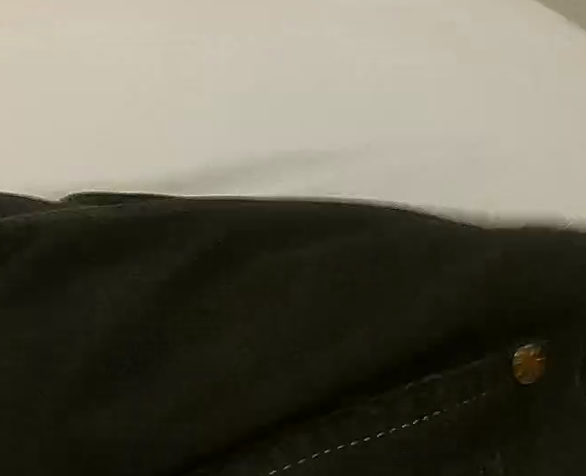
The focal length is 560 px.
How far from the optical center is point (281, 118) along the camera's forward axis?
20.5 centimetres

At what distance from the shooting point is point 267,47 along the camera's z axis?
0.835ft

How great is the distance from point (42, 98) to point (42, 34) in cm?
6.9

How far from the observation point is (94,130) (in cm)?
18.3

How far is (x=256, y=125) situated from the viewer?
0.199 meters

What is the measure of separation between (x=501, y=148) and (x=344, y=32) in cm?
11.1

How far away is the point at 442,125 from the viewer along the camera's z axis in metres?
0.228

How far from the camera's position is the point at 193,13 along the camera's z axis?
10.86 inches

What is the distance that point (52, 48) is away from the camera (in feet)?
0.751

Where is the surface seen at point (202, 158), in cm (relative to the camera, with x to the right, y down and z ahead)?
(-2.9, -2.6, 17.9)

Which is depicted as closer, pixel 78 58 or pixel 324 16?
pixel 78 58

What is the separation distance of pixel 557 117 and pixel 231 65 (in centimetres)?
16.7

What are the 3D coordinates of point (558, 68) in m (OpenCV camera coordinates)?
(0.175, -0.123, 0.339)

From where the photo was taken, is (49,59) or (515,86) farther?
(515,86)

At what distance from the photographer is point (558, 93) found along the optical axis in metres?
0.301

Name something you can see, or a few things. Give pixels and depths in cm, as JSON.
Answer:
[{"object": "white bed", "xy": [193, 91], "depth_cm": 21.1}]

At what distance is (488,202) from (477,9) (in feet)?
0.911

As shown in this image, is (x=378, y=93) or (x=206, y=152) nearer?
(x=206, y=152)
